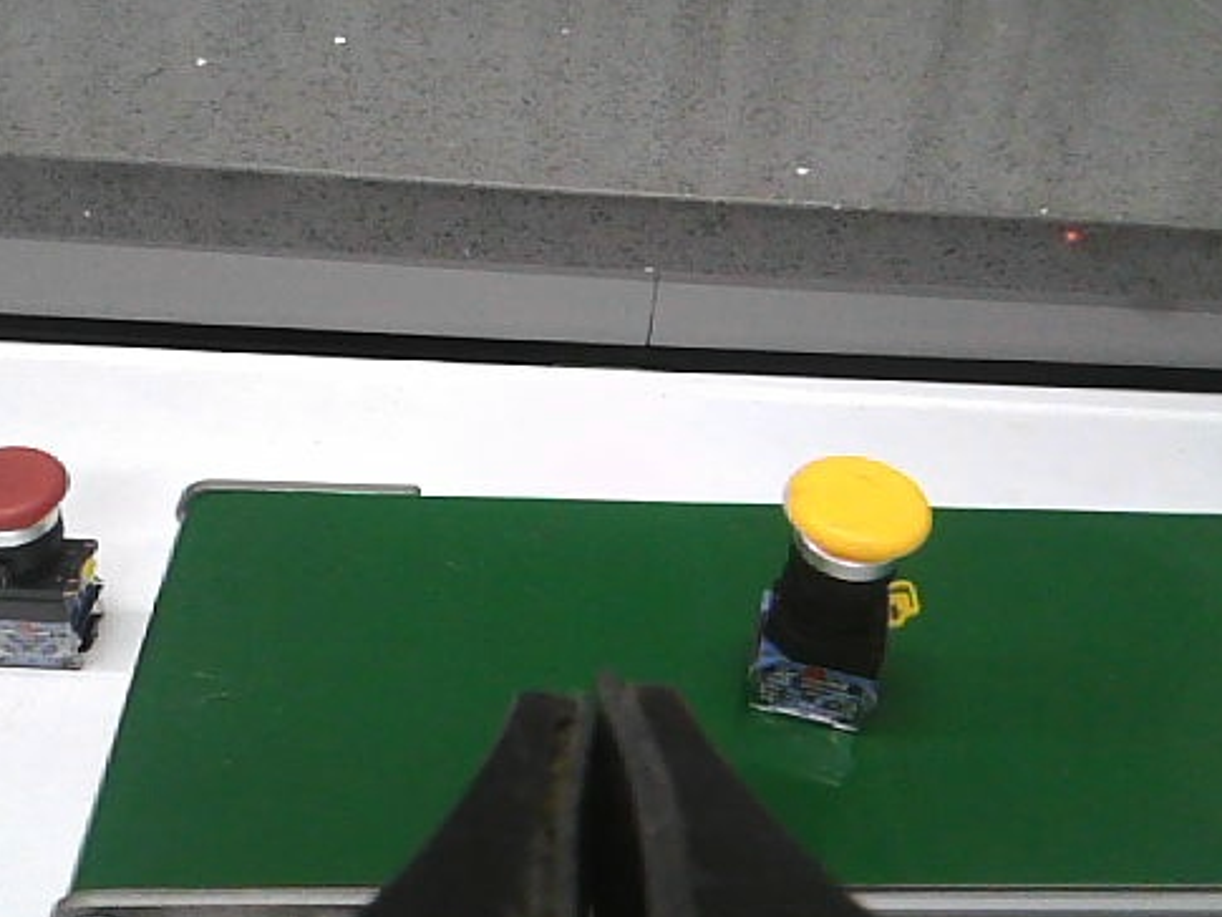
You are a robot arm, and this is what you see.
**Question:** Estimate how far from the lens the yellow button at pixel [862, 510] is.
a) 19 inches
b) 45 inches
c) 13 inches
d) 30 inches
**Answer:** c

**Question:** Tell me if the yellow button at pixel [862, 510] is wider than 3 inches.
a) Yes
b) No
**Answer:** b

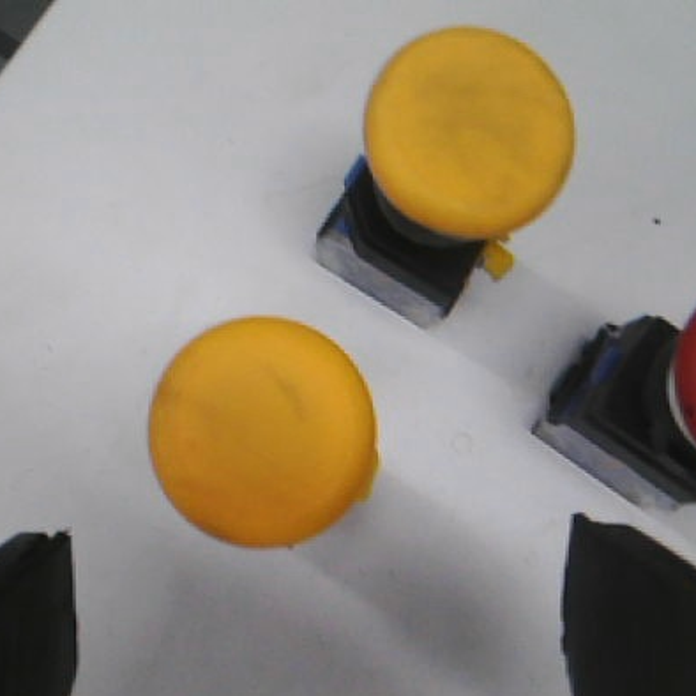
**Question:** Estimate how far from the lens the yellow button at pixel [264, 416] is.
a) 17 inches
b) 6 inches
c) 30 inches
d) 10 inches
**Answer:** b

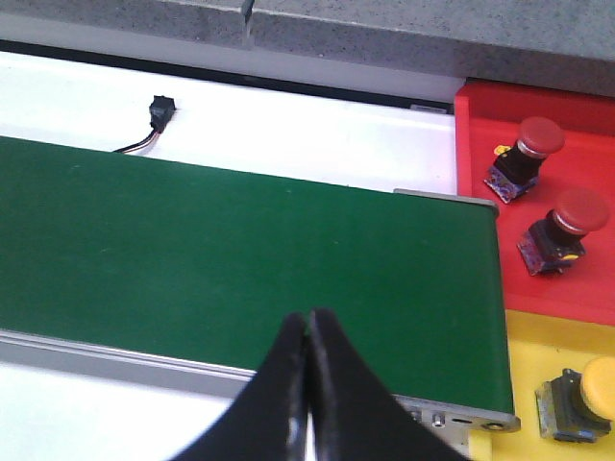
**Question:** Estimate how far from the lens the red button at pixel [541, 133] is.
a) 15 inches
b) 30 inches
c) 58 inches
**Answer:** a

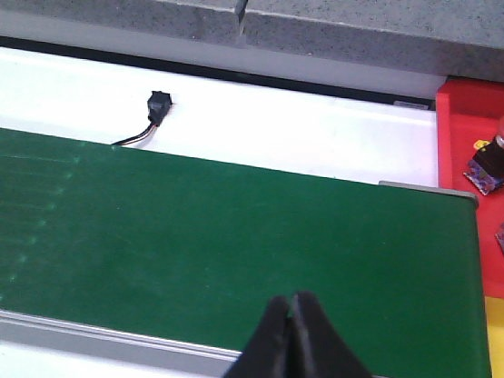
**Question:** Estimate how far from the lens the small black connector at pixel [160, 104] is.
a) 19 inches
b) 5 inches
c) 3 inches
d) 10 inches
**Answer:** a

